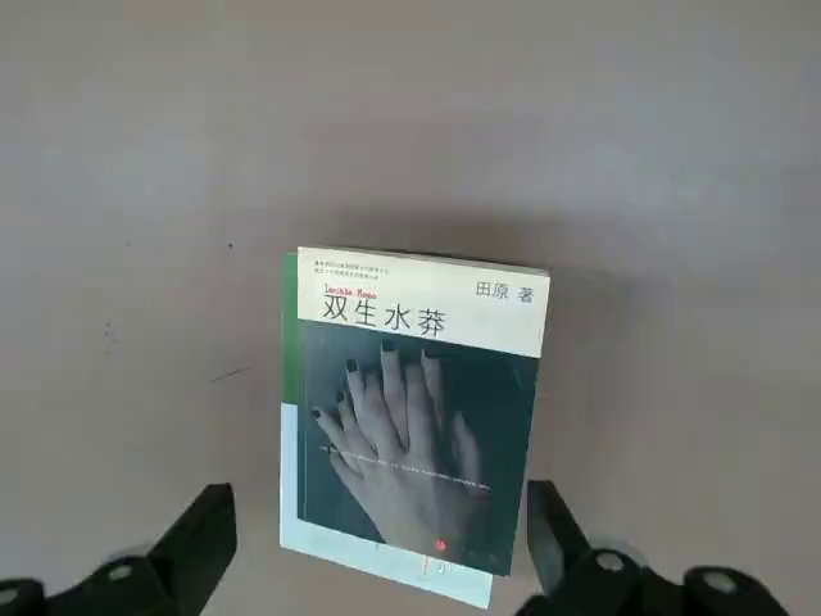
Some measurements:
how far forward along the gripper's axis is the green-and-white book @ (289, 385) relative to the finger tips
21.1 centimeters
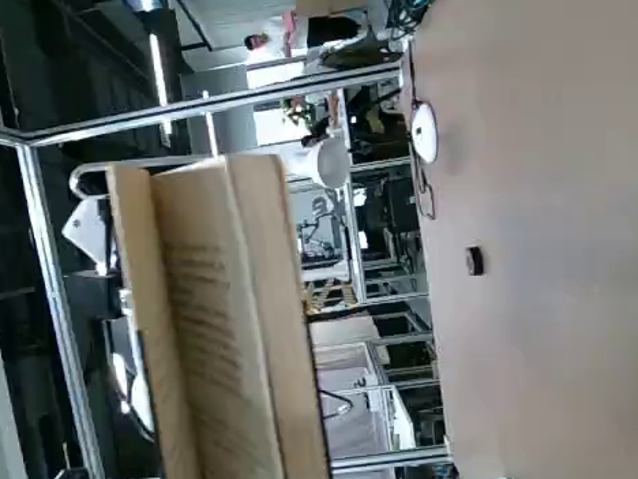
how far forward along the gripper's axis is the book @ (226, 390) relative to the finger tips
3.1 centimeters
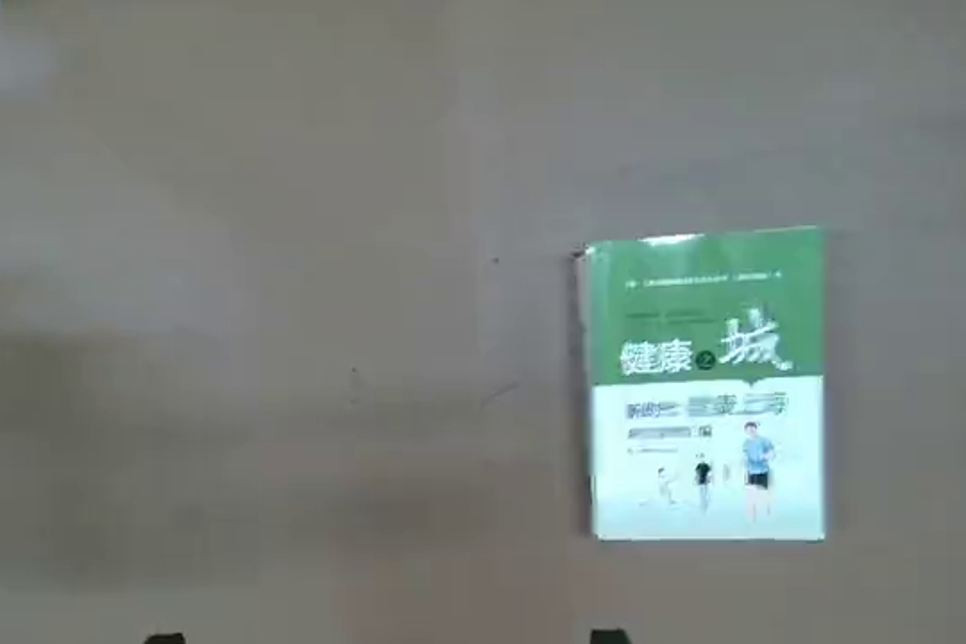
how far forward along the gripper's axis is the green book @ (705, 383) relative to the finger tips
38.4 centimeters
